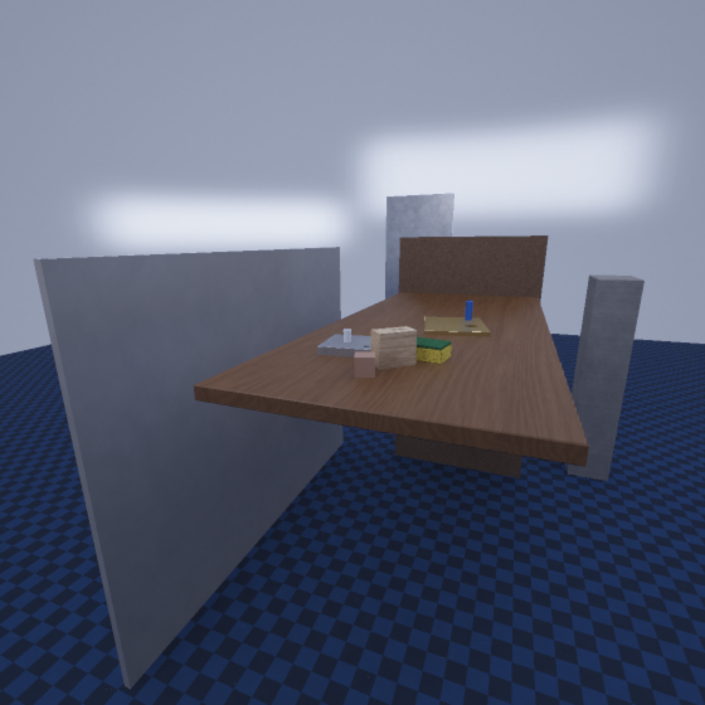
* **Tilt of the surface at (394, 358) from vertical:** 0 degrees
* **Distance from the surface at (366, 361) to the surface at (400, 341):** 9.3 cm
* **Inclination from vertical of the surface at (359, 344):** 89 degrees
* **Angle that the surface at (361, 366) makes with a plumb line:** 0 degrees
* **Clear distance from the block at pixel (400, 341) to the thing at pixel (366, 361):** 1.3 cm
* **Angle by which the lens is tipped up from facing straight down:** 75 degrees
